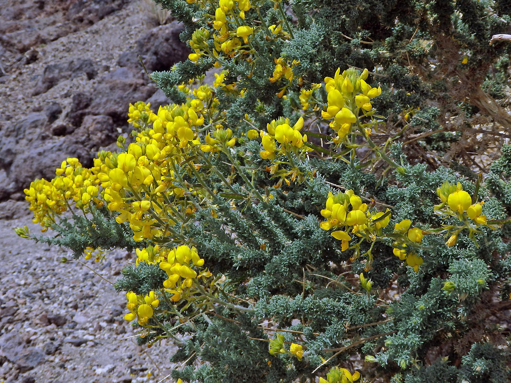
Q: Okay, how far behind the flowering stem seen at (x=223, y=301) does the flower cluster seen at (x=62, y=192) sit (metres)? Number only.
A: 0.136
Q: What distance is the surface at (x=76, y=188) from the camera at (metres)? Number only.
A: 0.436
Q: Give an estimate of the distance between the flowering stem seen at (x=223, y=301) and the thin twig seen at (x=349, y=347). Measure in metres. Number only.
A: 0.069
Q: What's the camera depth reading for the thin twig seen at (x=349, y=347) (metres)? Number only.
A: 0.296
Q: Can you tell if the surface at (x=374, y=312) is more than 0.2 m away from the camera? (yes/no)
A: yes
